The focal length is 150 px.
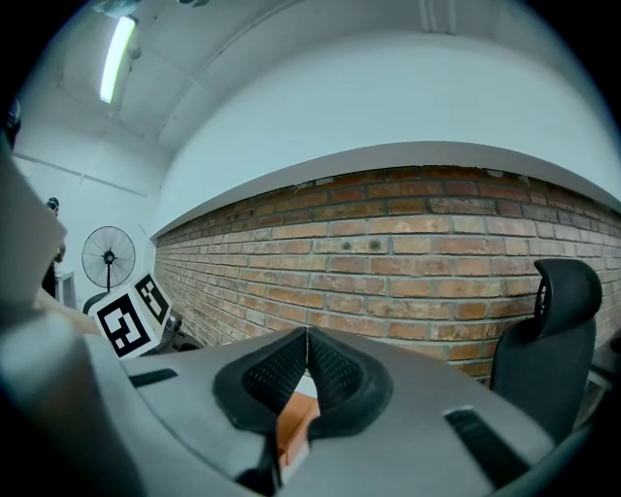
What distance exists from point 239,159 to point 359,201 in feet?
1.735

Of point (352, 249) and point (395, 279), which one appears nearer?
point (395, 279)

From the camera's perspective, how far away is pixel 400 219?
0.373 m

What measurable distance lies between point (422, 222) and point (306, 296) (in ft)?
1.355

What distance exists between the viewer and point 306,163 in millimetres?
384

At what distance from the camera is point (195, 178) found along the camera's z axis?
0.778 metres

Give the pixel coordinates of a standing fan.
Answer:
(108, 257)

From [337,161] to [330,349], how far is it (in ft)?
1.404

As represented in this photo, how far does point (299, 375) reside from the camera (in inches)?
3.50

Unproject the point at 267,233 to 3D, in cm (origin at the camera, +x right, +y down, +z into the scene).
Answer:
(-17.6, -7.4, 58.1)

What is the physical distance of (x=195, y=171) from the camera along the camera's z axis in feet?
2.663

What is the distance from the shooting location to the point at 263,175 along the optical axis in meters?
0.443

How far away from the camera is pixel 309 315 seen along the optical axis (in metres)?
0.450

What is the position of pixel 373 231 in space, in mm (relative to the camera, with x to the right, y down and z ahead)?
(181, -58, 404)

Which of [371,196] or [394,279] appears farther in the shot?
[371,196]

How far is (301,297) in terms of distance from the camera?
18.60 inches

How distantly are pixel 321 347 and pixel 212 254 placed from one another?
34.36 inches

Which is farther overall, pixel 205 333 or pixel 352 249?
pixel 205 333
